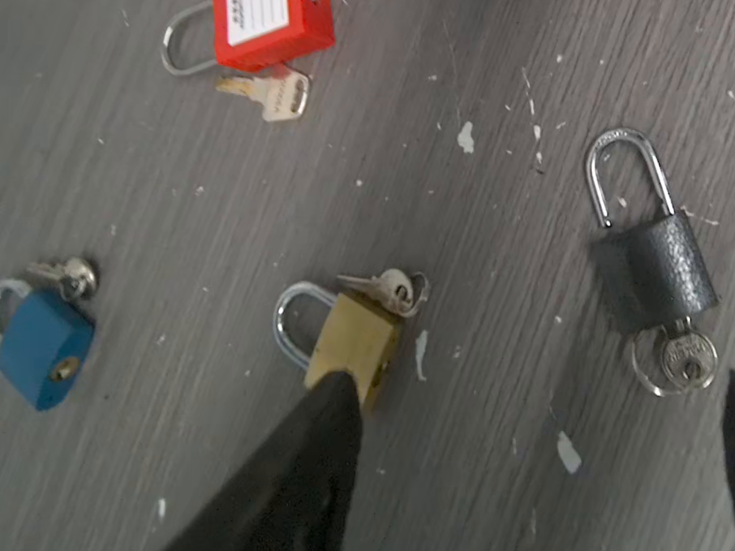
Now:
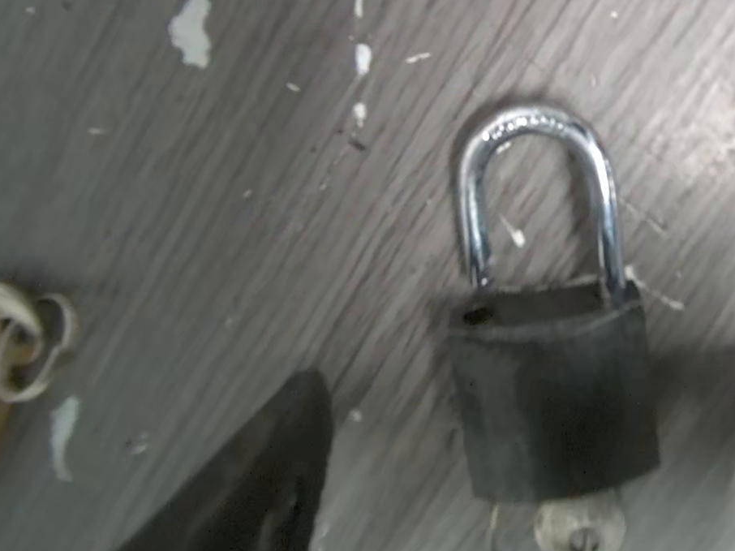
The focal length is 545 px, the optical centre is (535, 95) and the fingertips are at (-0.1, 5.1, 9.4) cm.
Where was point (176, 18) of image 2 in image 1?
[459, 134]
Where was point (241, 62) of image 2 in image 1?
[486, 146]
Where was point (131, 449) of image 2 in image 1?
[452, 356]
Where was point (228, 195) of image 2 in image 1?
[486, 209]
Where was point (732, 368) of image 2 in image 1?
out of view
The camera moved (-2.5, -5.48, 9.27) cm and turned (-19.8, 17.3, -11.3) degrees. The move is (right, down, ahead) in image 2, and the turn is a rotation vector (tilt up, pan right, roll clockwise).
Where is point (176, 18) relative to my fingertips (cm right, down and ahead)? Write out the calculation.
Same point in image 1: (459, 134)
Lens distortion: small
Without the rotation = (459, 134) rotated by (19.8, -17.3, 11.3) degrees = (283, -101)
Disparity in y = -101 - 18 = -119 px
Pixels from centre = -101 - 95 = -196 px
Depth = (focal length * move down - pixels from centre * move ahead) / disparity = (545 * (-5.48) - (-196) * 9.27) / (-119) = (-2986.6 - (-1816.92)) / (-119) = -1169.68 / (-119) = 9.8 cm
Right of the camera = (x - centre x) * depth / focal length = (176 - 535) * 9.8 / 545 = -6.5 cm
Down from the camera = (y - centre y) * depth / focal length = (18 - 95) * 9.8 / 545 = -1.4 cm
Offset = (right, down, depth) - fingertips = (-6.5, -1.4, 9.8) - (-0.1, 5.1, 9.4) = (-6.4, -6.5, 0.4) cm
Between the fingers? no
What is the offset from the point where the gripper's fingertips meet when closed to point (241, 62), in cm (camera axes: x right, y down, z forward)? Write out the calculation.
Same point in image 1: (486, 146)
Lens distortion: small, but non-square pixels can throw off triangulation
Depth ~ 9.1 cm
Right of the camera = (x - centre x) * depth / focal length = (241 - 535) * 9.1 / 545 = -4.9 cm
Down from the camera = (y - centre y) * depth / focal length = (62 - 95) * 9.1 / 545 = -0.6 cm
Offset = (right, down, depth) - fingertips = (-4.9, -0.6, 9.1) - (-0.1, 5.1, 9.4) = (-4.8, -5.7, -0.3) cm
Between the fingers? no
